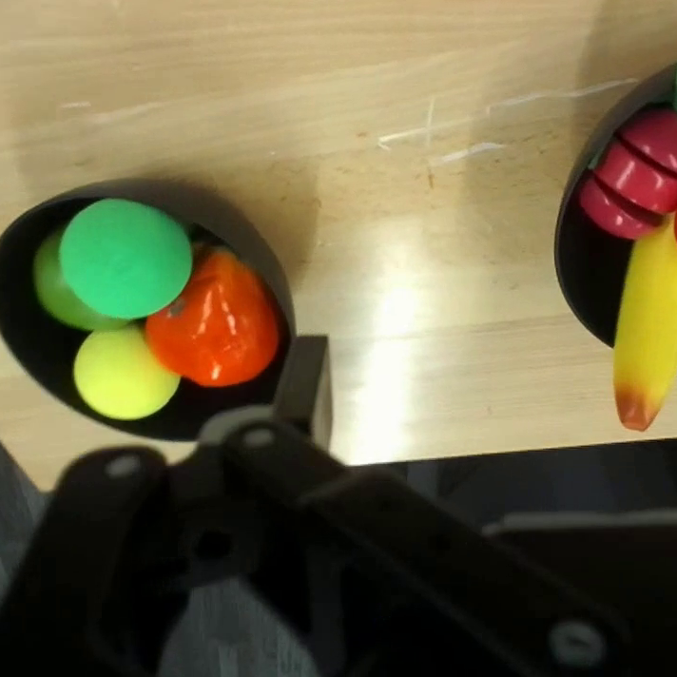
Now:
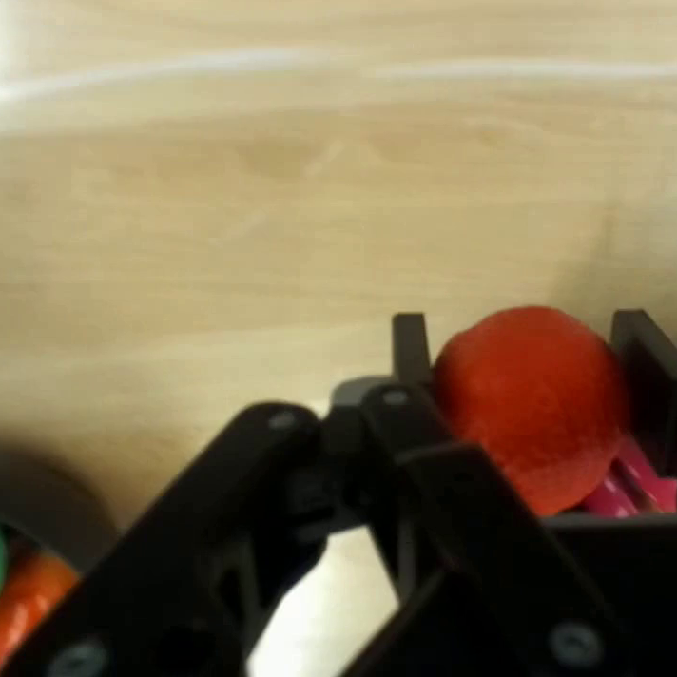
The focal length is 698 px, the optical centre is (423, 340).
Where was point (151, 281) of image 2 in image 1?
[273, 28]
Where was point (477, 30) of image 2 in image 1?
out of view
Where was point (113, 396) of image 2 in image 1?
[251, 134]
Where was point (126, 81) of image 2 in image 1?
out of view
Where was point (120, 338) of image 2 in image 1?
[252, 82]
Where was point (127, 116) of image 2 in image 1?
out of view
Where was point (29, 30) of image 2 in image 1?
out of view
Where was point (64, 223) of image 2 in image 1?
out of view
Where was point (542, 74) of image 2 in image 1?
out of view
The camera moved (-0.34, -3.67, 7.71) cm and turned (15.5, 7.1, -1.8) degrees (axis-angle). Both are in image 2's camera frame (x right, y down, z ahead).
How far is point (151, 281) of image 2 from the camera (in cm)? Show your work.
In image 1: (273, 28)
Lens distortion: small
Without the rotation = (273, 28) rotated by (-15.5, -7.1, 1.8) degrees = (202, 223)
Disparity in y = 223 - 281 = -58 px
Pixels from centre = 223 - 340 = -117 px
Depth = (focal length * move down - pixels from centre * move ahead) / disparity = (698 * (-3.67) - (-117) * 7.71) / (-58) = (-2561.66 - (-902.07)) / (-58) = -1659.59 / (-58) = 28.6 cm
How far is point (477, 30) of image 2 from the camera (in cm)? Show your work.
In image 1: out of view, so can't triangulate
Depth by eye ~ 25.2 cm
